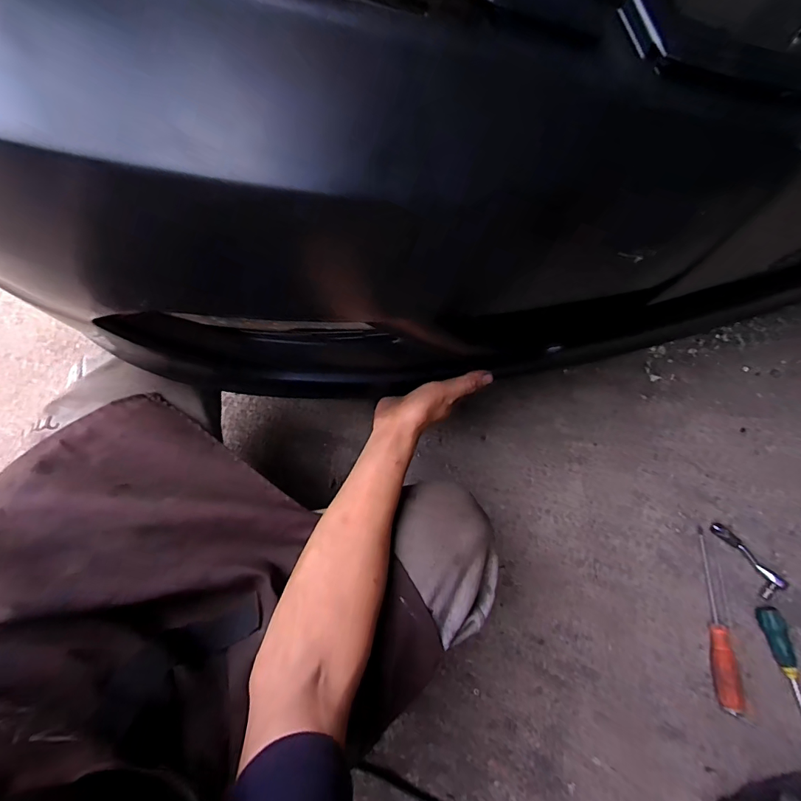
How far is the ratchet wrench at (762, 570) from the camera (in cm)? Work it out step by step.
Edge pixels: (709, 525), (776, 592)
Actual span across the line of sight ~ 15.0 cm
Apparent span = sqrt((776 - 709)**2 + (592 - 525)**2) = 95 px
Focal length ~ 440 px
Distance from the camera = focal length * actual span / apparent span = 440 * 15.0 / 95 = 69.5 cm
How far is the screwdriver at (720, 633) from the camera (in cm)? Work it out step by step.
Edge pixels: (697, 526), (735, 715)
Actual span across the line of sight ~ 29.0 cm
Apparent span = sqrt((735 - 697)**2 + (715 - 526)**2) = 193 px
Distance from the camera = focal length * actual span / apparent span = 440 * 29.0 / 193 = 66.1 cm
